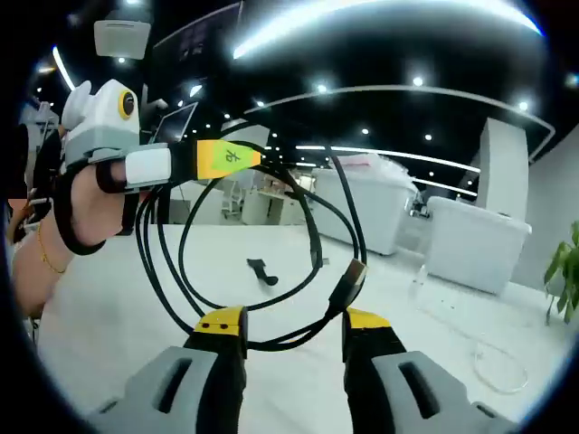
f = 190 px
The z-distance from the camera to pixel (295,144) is 5.17m.
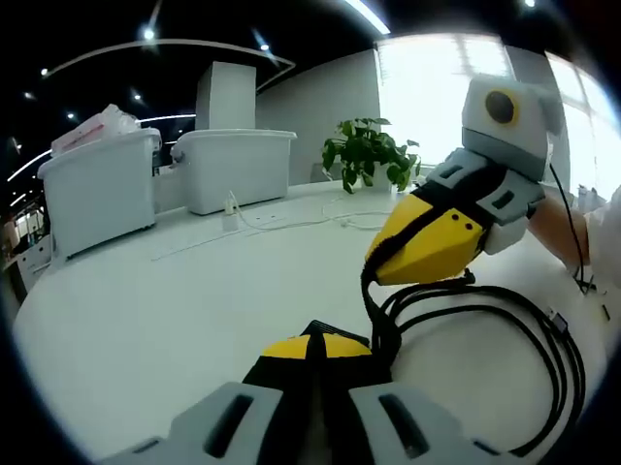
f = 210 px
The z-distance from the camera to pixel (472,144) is 0.11m.
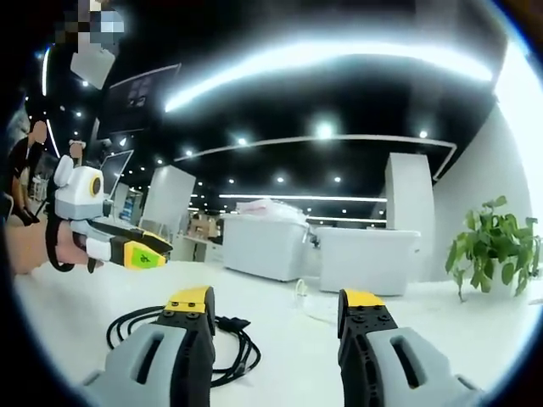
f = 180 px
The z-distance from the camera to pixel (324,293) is 0.57m.
